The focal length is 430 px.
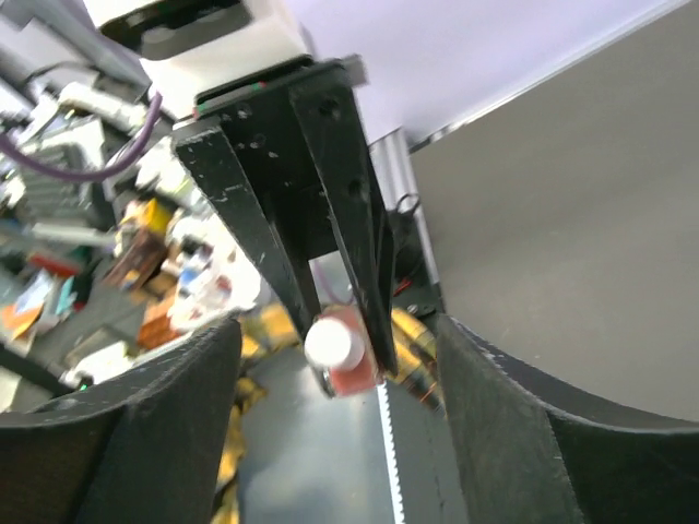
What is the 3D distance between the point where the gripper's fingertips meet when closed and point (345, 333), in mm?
4

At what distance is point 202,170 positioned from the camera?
16.1 centimetres

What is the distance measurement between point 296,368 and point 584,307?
46.5 centimetres

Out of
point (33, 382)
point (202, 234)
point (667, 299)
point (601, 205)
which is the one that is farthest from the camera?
point (202, 234)

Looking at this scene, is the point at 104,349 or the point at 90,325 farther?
the point at 90,325

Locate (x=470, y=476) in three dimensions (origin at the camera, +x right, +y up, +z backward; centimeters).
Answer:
(2.9, -5.1, -10.3)

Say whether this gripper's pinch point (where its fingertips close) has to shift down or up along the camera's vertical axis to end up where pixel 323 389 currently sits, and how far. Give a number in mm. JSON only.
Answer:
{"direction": "down", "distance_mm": 33}

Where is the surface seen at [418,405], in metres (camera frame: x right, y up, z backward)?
(0.097, -0.196, -0.598)

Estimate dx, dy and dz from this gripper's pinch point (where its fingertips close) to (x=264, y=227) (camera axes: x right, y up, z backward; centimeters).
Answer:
(-3.1, 3.6, -2.6)

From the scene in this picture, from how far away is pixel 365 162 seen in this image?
16.6cm

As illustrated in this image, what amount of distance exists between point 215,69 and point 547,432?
162 mm

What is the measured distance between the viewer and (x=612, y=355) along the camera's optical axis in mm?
493

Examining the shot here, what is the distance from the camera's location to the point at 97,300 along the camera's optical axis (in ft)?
10.06

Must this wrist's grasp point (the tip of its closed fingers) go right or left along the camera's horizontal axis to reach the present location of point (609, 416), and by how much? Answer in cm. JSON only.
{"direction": "right", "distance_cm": 4.6}

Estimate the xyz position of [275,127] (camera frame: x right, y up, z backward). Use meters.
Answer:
(-0.029, 0.055, -0.170)

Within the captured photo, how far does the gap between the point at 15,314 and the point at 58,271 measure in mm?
556

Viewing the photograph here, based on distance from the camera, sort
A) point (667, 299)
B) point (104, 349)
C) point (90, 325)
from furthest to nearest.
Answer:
point (90, 325) > point (104, 349) > point (667, 299)

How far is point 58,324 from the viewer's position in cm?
330.7

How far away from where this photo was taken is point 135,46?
0.467 ft

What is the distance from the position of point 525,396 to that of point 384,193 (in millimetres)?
739

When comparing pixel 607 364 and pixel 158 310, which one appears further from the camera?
pixel 158 310

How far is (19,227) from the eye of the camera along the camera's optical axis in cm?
300.7

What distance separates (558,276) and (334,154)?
495 millimetres

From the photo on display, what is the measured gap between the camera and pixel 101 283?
10.366 feet

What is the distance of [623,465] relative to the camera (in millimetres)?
50

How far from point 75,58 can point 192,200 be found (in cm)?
37.5
